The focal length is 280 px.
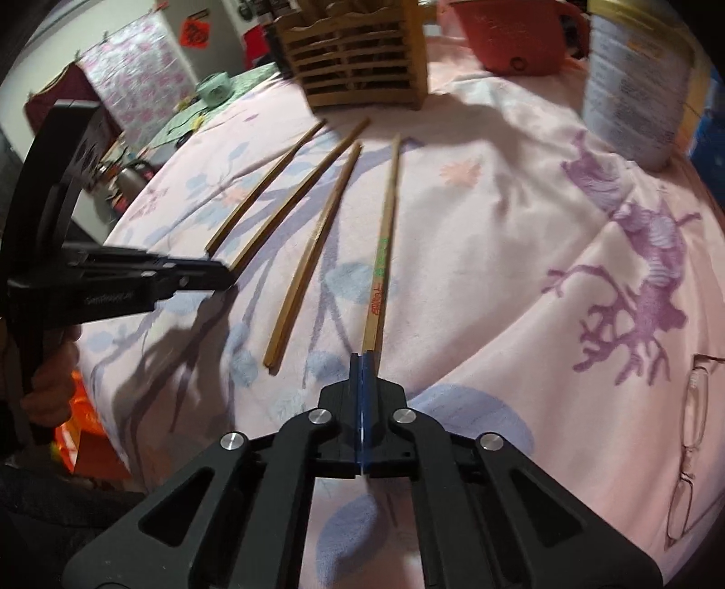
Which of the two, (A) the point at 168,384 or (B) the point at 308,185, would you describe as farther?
(B) the point at 308,185

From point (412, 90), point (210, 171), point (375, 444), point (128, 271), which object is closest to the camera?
point (375, 444)

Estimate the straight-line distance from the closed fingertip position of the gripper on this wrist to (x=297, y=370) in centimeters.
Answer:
3.7

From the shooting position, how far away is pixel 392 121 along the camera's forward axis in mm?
241

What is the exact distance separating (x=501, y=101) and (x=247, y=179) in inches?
11.31

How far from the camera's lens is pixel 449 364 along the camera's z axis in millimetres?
124

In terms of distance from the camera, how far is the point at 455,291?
0.463 ft

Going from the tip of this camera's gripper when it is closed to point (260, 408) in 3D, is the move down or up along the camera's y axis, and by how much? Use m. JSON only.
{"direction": "down", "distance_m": 0.026}

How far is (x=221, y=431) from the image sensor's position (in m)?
0.13

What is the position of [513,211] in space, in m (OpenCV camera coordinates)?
(0.098, -0.051, 0.158)

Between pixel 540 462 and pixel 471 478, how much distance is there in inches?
2.40

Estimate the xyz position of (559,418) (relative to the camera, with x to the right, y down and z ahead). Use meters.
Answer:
(0.092, 0.060, 0.096)

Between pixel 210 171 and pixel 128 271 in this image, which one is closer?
pixel 128 271

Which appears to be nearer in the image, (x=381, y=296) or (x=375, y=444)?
(x=375, y=444)

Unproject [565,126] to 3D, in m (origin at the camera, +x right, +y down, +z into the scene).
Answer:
(0.211, -0.171, 0.196)

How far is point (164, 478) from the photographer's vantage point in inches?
4.50

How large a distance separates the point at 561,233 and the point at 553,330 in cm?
6.9

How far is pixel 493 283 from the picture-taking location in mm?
138

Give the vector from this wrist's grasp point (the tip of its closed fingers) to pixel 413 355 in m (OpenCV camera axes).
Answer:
(0.022, -0.005, 0.001)

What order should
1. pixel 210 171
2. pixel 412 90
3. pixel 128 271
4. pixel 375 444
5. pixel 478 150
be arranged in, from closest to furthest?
pixel 375 444 < pixel 128 271 < pixel 478 150 < pixel 412 90 < pixel 210 171

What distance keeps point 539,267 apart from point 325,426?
13.8 cm

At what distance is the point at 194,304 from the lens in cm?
17.8

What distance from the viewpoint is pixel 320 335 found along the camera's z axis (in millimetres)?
146

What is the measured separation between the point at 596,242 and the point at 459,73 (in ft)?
1.04

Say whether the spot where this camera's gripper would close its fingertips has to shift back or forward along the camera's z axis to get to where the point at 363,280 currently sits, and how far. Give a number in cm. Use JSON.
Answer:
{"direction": "forward", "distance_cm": 2.8}

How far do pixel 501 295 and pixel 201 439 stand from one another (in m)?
0.19

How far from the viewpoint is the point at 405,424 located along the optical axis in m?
0.08
